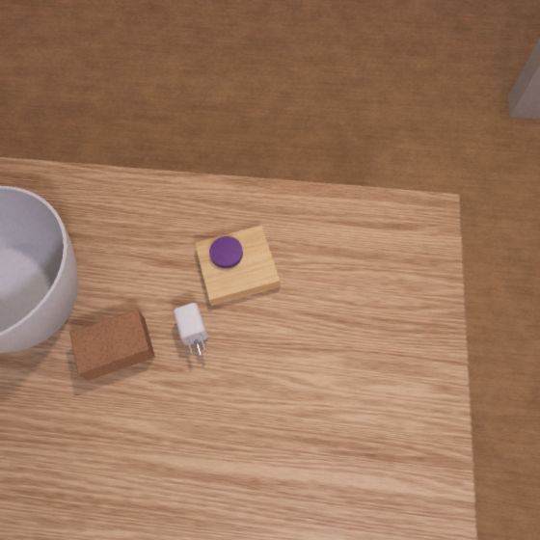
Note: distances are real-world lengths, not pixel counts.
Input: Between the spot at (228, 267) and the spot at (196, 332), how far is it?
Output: 0.078 m
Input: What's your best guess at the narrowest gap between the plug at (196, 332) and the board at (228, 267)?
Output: 0.013 m
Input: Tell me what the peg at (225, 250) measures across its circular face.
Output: 0.035 m
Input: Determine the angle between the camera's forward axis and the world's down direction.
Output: 26°
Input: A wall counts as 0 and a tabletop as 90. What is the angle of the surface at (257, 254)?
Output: 90°
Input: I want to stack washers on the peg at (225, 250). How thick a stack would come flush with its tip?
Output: 0.008 m
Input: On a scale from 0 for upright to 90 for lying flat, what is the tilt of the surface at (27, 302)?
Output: 90°
